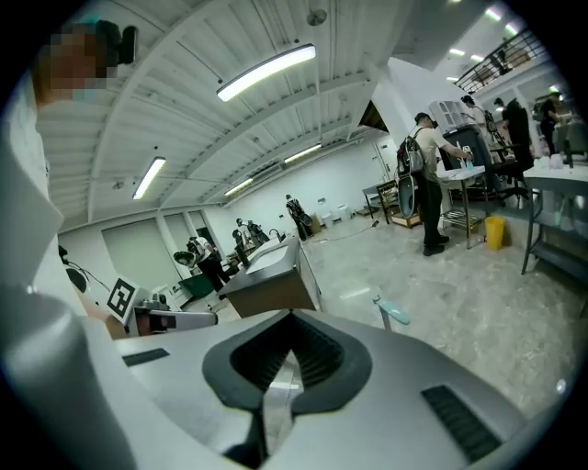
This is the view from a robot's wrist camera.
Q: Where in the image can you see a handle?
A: (392, 313)
